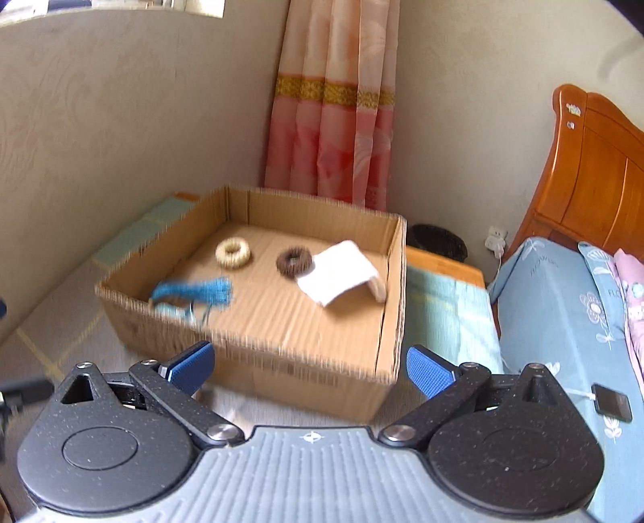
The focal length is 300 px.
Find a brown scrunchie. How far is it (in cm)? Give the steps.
Pixel: (294, 262)
Edges: (278, 270), (311, 253)
Size in the image = √((311 - 278)² + (270 - 253)²) = 37 px
Actual size ≈ 4.4 cm
Depth = focal length × actual size / size in the image = 300 × 4.4 / 37 = 35.7 cm
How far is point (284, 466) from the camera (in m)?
0.05
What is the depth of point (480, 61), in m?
0.76
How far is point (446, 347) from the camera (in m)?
0.31
